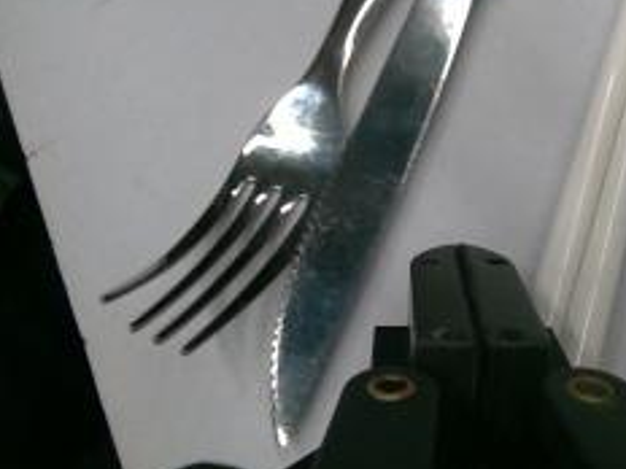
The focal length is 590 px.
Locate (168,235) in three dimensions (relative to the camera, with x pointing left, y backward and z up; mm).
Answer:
(30, -132, 0)

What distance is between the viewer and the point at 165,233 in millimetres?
132

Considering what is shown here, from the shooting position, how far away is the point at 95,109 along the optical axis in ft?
0.498

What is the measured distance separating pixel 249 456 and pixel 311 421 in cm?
1.3

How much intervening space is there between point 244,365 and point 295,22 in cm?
8.3

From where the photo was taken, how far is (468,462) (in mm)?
72

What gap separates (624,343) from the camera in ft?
0.324

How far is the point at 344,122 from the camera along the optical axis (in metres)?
0.129

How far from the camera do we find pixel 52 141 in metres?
0.151

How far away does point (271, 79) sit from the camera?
0.141 m

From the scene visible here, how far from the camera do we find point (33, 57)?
0.538ft

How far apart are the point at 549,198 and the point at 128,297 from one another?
8.9 cm

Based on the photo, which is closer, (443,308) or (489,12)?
(443,308)

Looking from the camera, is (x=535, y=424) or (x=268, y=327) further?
(x=268, y=327)

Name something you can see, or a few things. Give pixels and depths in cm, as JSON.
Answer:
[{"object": "knife", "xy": [371, 179], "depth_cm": 12.2}, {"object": "chopsticks", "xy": [621, 128], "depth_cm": 11.4}]

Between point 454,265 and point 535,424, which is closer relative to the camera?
point 535,424

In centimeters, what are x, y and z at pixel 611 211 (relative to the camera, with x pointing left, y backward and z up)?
(-5.8, -10.8, 0.5)

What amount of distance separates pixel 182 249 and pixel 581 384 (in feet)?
0.289
